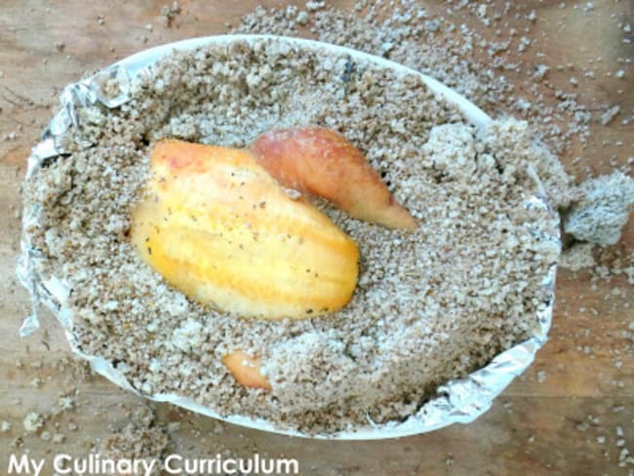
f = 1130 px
What does the salt crust mixture located at (399, 274) measure across?
13.0 inches
